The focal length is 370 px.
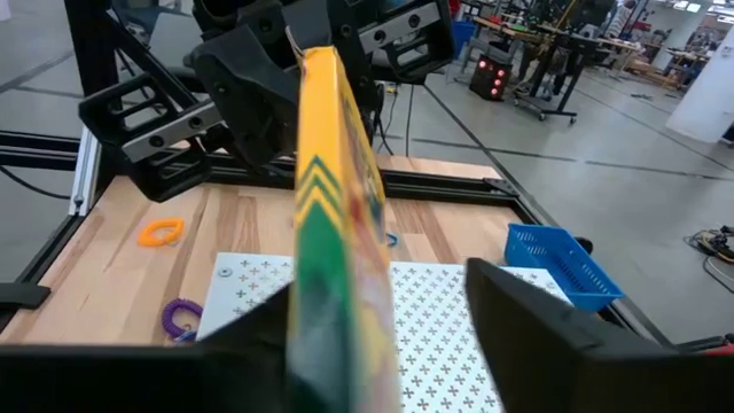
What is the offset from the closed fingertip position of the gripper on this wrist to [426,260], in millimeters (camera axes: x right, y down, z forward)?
(81, 62, 468)

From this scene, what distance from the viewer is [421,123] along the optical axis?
3.748 metres

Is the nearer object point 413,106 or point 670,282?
point 670,282

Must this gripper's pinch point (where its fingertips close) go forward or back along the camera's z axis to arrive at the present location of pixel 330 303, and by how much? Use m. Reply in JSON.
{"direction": "back", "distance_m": 0.047}

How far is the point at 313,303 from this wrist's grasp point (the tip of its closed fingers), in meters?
0.051

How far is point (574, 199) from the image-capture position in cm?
304.3

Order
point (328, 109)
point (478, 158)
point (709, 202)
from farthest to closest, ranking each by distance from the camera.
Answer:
1. point (709, 202)
2. point (478, 158)
3. point (328, 109)

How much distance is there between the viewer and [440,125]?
12.488 ft

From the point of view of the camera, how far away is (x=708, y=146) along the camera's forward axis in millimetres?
5317

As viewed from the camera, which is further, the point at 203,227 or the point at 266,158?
the point at 203,227

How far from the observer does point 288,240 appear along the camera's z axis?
0.549m

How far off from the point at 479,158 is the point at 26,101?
339.0 centimetres

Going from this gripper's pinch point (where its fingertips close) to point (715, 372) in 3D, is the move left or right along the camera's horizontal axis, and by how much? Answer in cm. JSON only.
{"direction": "right", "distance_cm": 2.5}

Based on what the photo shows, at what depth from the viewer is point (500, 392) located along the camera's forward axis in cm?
8.5

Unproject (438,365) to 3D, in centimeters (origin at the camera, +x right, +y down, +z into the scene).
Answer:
(5.1, 11.1, 26.4)

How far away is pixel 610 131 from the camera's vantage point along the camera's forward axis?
4956 millimetres

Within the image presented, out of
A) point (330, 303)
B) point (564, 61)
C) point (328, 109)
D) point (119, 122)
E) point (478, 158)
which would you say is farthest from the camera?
point (564, 61)

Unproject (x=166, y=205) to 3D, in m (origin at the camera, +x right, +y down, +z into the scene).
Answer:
(-0.296, -0.004, 0.551)

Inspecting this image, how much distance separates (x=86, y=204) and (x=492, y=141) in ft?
12.075

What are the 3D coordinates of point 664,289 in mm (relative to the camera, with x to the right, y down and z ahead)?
(1810, 494, 2251)

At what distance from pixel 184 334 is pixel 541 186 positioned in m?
3.198

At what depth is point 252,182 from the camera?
64.1 centimetres

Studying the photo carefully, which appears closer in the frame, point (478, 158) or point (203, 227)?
point (203, 227)

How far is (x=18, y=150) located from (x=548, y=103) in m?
5.617

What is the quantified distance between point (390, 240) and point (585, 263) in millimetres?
307

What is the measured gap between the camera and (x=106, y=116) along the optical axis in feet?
0.560

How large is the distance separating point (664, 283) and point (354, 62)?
2.867 m
